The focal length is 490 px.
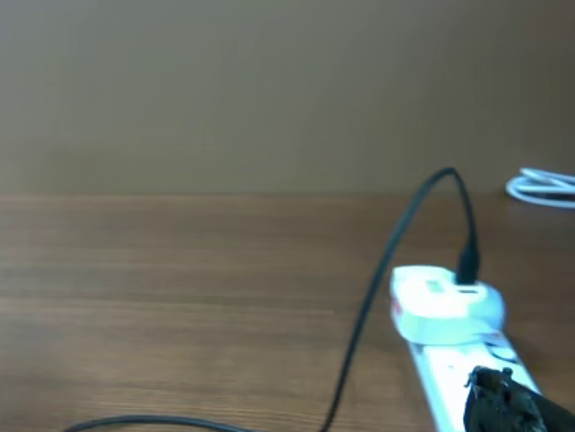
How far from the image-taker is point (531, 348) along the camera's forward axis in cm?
39.4

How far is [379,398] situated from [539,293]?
207 millimetres

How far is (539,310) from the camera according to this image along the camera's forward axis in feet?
1.439

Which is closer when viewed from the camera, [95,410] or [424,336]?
[95,410]

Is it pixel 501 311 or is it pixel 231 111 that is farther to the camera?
pixel 231 111

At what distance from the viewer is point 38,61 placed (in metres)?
0.556

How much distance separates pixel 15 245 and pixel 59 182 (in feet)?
0.475

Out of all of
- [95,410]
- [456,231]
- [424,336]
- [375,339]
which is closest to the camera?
[95,410]

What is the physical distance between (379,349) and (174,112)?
0.376 m

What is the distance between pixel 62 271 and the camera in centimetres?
46.5

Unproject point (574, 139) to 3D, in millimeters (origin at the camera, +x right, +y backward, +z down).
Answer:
(352, -645, -95)

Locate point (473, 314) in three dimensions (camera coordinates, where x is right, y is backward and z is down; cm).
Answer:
(12.3, -34.4, 6.6)

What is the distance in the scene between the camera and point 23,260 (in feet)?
1.563

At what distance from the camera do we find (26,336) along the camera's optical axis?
1.232 ft

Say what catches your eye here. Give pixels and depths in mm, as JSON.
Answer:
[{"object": "white adapter", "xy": [447, 299], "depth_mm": 348}]

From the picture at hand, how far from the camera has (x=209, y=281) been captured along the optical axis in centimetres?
45.8

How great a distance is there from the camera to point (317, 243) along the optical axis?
1.736 ft

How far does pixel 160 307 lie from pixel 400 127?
0.374 meters
